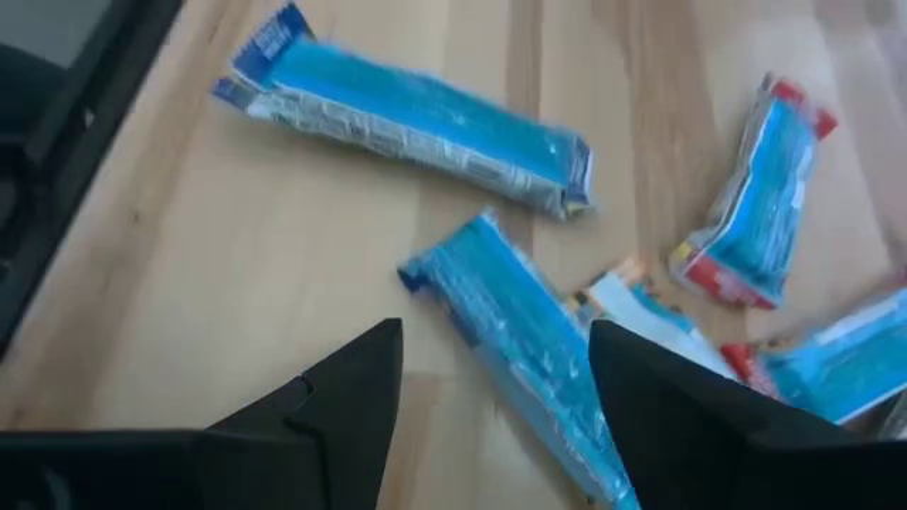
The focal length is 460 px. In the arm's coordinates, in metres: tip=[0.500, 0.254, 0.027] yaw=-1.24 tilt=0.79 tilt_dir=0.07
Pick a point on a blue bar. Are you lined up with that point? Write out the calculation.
Blue bar: pixel (517, 353)
Spot straight below the gripper: (473, 353)
Error right in the picture ≈ 0.012 m
Error up in the picture ≈ 0.000 m
Picture right, in the arm's axes = (cos(yaw), sin(yaw)) = (cos(-1.24), sin(-1.24)) = (0.325, -0.946)
Picture up, in the arm's axes = (-sin(yaw), cos(yaw)) = (0.946, 0.325)
Move = error right * picture right + error up * picture up = 0.012 * (0.325, -0.946) + 0.000 * (0.946, 0.325) = (0.004, -0.011) m
Goal = tip + move = (0.500, 0.254) + (0.004, -0.011) = (0.504, 0.243) m
Distance to move = sqrt(0.004^2 + (-0.011)^2) = 0.012 m
Lined up (within 0.02 m)? 0.012 < 0.02, so yes
